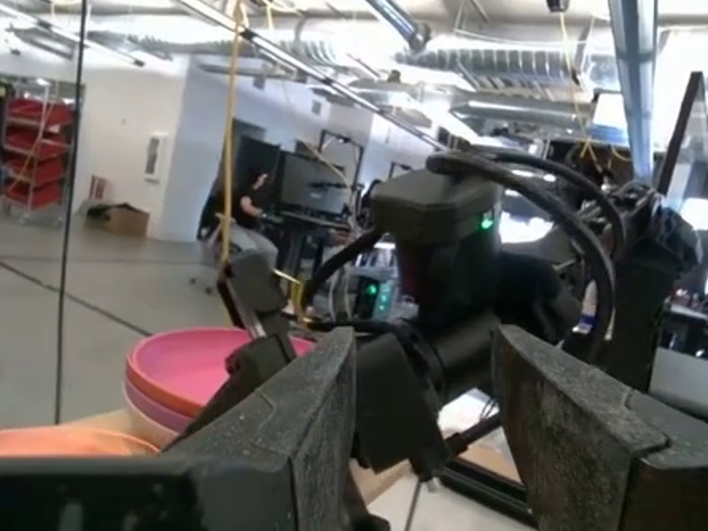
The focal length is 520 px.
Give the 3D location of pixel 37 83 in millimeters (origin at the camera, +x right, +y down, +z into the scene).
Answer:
(-3426, -1976, 5697)

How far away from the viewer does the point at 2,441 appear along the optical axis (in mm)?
306

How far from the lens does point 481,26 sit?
413.9 centimetres

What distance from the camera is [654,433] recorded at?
0.060 metres

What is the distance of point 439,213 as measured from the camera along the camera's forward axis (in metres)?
0.256

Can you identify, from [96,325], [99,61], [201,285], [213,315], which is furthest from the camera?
[99,61]

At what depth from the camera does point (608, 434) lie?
0.201ft

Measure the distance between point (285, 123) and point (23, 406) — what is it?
13.134 ft

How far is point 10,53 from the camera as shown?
561.6 centimetres

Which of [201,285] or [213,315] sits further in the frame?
[201,285]

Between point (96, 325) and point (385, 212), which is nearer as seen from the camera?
point (385, 212)

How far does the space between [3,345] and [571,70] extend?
4258 millimetres

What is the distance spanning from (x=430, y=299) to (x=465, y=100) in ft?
17.656

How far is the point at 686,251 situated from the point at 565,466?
0.487 meters

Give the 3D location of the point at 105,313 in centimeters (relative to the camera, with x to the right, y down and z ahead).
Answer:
(-172.3, 33.8, 365.6)

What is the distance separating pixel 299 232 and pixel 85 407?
7.509ft

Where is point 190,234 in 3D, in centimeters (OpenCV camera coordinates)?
(-186.8, -35.6, 599.0)

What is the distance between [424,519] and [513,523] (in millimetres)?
120

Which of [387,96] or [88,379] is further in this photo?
[387,96]

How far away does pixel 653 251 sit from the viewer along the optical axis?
17.98 inches

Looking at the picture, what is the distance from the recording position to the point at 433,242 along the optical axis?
0.262 meters

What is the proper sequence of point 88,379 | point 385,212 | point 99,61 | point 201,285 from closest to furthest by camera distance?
point 385,212 → point 88,379 → point 201,285 → point 99,61

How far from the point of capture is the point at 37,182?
5813mm
